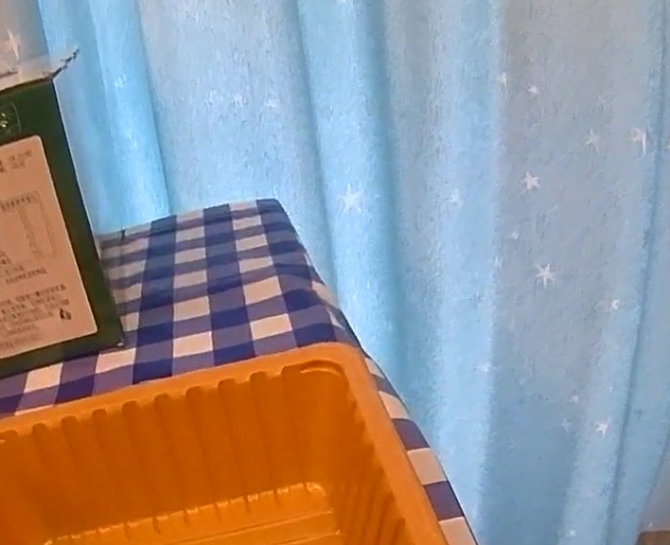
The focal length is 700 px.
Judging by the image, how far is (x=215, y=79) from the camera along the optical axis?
702 mm

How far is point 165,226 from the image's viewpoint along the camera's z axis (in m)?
0.711

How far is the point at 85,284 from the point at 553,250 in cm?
51.6

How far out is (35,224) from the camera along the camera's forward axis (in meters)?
0.451

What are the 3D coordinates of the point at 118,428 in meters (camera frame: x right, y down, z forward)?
(-0.107, 0.074, 0.332)

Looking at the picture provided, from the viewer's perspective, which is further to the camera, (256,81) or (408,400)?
(408,400)

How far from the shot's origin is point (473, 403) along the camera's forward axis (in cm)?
90.0

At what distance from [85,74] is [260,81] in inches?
7.84

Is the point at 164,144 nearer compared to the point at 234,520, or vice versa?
the point at 234,520

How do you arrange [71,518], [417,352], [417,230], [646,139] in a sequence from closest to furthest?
[71,518] → [646,139] → [417,230] → [417,352]

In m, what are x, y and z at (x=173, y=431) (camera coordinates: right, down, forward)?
(-0.080, 0.077, 0.339)

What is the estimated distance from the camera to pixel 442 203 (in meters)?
0.781

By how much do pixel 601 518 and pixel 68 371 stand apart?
79.7 centimetres

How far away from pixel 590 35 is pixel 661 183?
185 millimetres

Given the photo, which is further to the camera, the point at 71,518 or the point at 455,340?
the point at 455,340

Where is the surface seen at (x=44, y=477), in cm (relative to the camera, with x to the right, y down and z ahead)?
(-14.8, 9.9, 32.8)

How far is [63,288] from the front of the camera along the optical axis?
472 mm

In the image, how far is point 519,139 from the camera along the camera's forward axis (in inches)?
28.91

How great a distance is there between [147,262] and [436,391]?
0.428 meters

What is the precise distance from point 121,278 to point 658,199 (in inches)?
22.35

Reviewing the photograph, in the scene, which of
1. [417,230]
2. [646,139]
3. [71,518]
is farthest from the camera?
[417,230]

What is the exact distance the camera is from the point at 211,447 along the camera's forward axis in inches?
13.53

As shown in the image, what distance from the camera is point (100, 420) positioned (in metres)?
0.330
